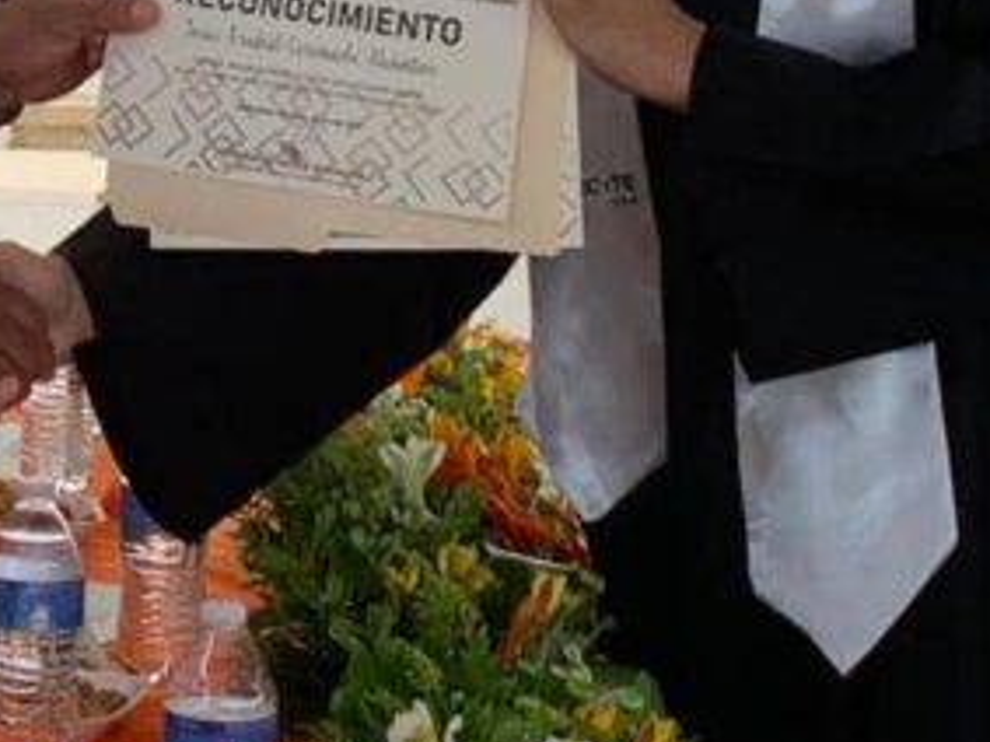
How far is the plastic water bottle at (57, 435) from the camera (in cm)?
427.7
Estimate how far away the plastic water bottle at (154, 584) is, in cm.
352.9
